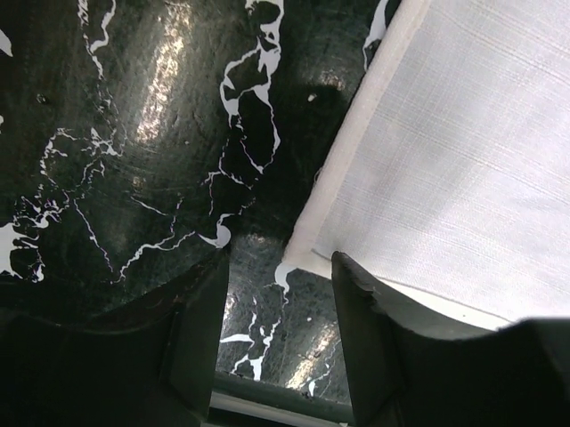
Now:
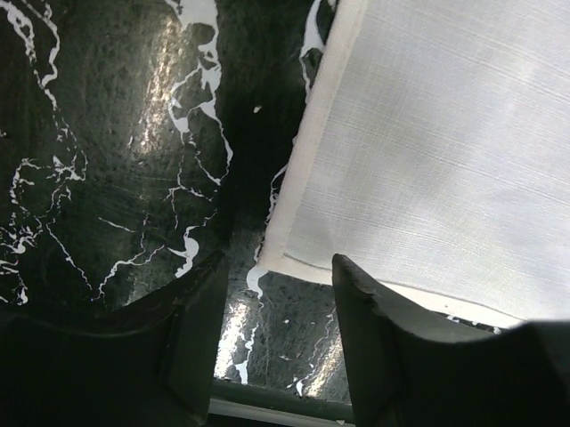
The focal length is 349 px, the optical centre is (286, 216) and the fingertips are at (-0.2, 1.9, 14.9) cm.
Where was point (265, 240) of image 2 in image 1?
[294, 232]
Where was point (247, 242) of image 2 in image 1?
[279, 235]
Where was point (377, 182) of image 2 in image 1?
[413, 183]
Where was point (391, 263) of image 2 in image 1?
[415, 268]
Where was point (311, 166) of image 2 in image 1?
[351, 159]
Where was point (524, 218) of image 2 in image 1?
[552, 227]
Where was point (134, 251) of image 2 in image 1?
[163, 235]
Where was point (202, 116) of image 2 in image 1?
[254, 99]
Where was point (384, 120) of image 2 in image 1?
[431, 119]
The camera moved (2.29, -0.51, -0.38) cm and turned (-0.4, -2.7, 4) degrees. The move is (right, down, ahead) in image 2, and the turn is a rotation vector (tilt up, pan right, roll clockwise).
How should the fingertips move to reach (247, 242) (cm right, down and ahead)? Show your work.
Same point in image 1: (279, 235)
Lens distortion: small
Corrected for the turn = (279, 235) rotated by (0.4, 2.7, -4) degrees = (297, 232)
Parallax in x = 297 - 247 = 50 px
Pixels from centre = 297 - 286 = 11 px
Depth = (focal length × move right - pixels from centre × move ahead) / parallax = (349 × 2.29 - 11 × (-0.38)) / 50 = (799.21 - (-4.18)) / 50 = 803.39 / 50 = 16.1 cm
Right of the camera = (x - centre x) × depth / focal length = (247 - 286) × 16.1 / 349 = -1.8 cm
Down from the camera = (y - centre y) × depth / focal length = (242 - 216) × 16.1 / 349 = 1.2 cm
Offset = (right, down, depth) - fingertips = (-1.8, 1.2, 16.1) - (-0.2, 1.9, 14.9) = (-1.6, -0.7, 1.2) cm
Between the fingers? maybe
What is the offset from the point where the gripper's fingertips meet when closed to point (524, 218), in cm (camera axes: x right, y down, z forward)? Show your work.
Same point in image 1: (552, 227)
Lens distortion: small
Corrected for the turn = (552, 227) rotated by (0.4, 2.7, -4) degrees = (579, 205)
Parallax in x = 579 - 524 = 55 px
Pixels from centre = 579 - 286 = 293 px
Depth = (focal length × move right - pixels from centre × move ahead) / parallax = (349 × 2.29 - 293 × (-0.38)) / 55 = (799.21 - (-111.34)) / 55 = 910.55 / 55 = 16.6 cm
Right of the camera = (x - centre x) × depth / focal length = (524 - 286) × 16.6 / 349 = 11.3 cm
Down from the camera = (y - centre y) × depth / focal length = (218 - 216) × 16.6 / 349 = 0.1 cm
Offset = (right, down, depth) - fingertips = (11.3, 0.1, 16.6) - (-0.2, 1.9, 14.9) = (11.5, -1.8, 1.7) cm
Between the fingers? no
